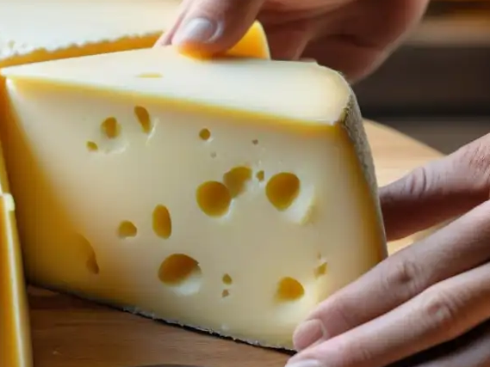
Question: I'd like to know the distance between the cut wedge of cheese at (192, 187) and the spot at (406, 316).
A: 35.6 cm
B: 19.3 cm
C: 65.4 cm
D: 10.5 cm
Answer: D

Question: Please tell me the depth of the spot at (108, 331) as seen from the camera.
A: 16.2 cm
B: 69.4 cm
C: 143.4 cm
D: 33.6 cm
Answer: B

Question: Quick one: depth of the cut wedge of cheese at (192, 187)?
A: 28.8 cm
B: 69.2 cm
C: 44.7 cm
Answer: B

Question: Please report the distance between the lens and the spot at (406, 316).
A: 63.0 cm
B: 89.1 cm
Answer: A

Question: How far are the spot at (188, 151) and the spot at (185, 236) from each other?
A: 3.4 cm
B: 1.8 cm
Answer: A

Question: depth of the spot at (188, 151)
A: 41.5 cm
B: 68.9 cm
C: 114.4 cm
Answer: B

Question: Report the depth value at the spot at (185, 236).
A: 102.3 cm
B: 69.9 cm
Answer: B

